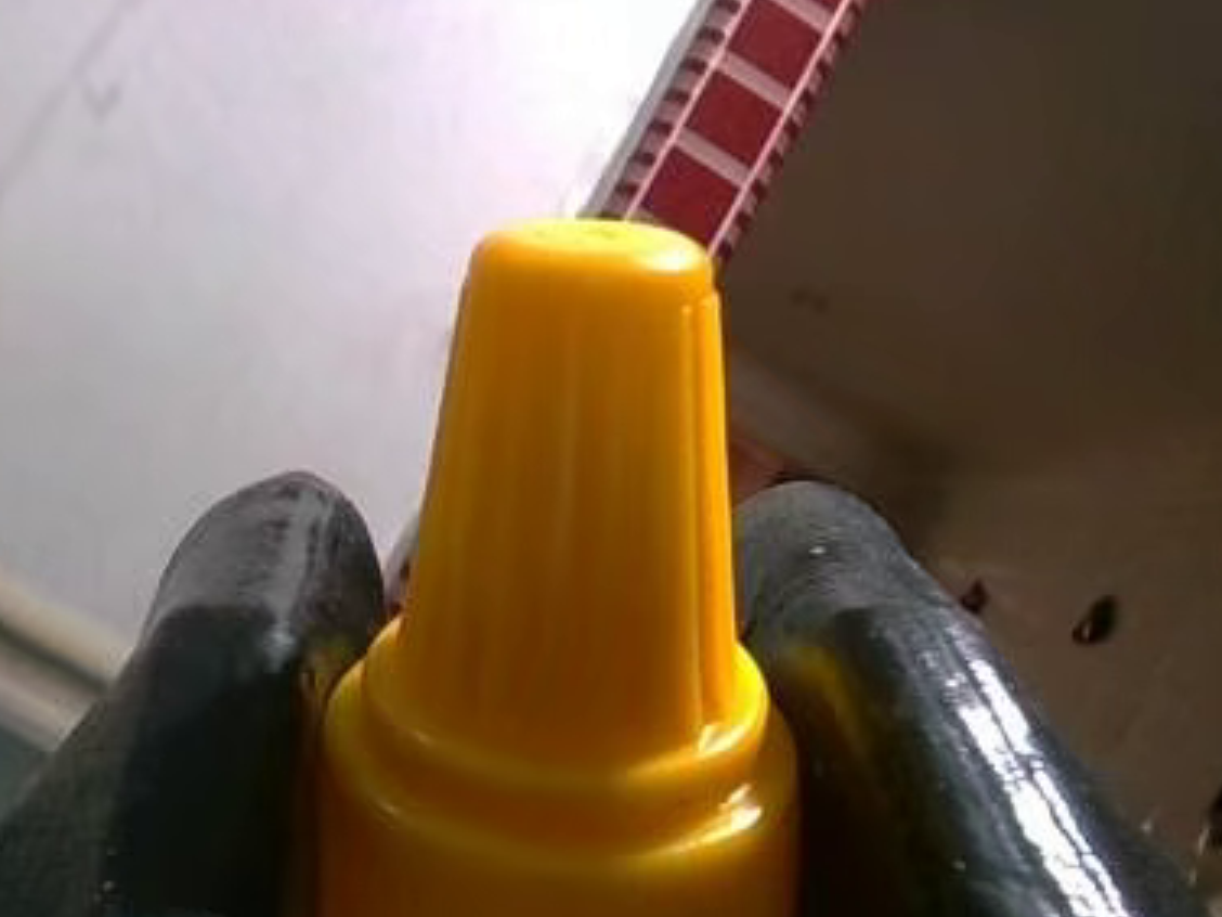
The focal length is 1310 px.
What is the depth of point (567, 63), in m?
0.763
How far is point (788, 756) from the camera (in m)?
0.073
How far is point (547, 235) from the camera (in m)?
0.067
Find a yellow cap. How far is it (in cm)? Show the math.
Location: (560, 759)
Opposite edges: (333, 708), (768, 708)
Apparent size = 768 - 333 = 435 px
True size ≈ 2.4 cm
Distance from the camera = focal length · true size / apparent size = 1310 · 2.4 / 435 = 7.2 cm
